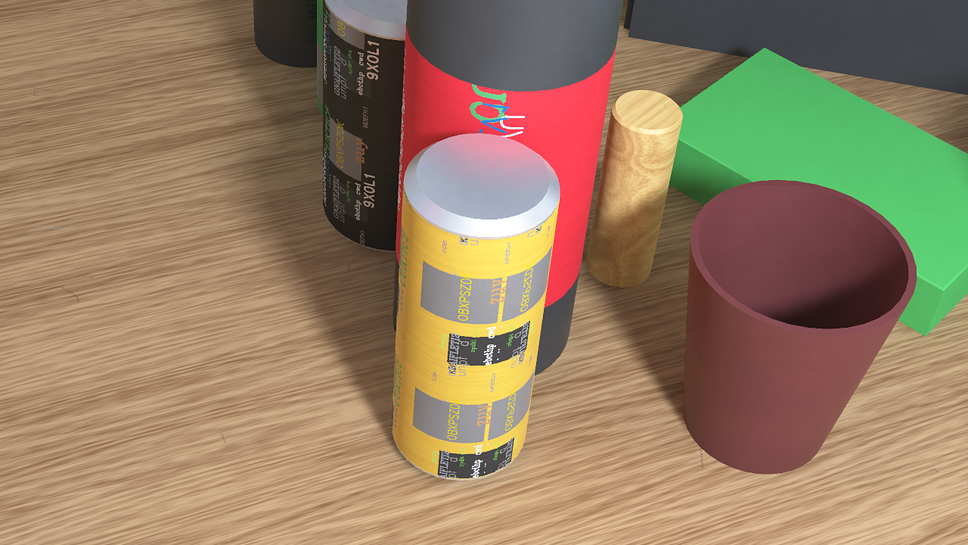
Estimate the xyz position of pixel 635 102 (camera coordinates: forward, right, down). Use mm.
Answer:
(616, 62, -70)

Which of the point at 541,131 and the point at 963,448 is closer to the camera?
the point at 541,131

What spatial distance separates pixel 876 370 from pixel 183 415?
0.951ft

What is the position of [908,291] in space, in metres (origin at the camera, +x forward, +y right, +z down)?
(0.540, 0.153, 0.007)

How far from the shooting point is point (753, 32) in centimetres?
78.9

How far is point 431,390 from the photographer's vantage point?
1.782ft

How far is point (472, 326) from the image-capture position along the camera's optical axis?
51.6cm

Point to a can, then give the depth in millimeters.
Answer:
[470,302], 508 millimeters

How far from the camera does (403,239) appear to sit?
51.4 cm

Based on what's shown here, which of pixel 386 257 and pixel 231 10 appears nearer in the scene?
pixel 386 257

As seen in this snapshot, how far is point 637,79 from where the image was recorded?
2.554 feet

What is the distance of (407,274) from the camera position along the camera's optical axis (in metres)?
0.519

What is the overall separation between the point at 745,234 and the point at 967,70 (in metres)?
0.259

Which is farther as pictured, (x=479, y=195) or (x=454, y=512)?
(x=454, y=512)

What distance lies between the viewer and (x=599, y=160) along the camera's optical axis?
0.728 metres

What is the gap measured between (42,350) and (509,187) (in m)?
0.227

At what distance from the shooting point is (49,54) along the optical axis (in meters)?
0.757

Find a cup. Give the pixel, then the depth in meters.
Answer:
[792,276], 0.602 meters

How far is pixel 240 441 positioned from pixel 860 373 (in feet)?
0.779
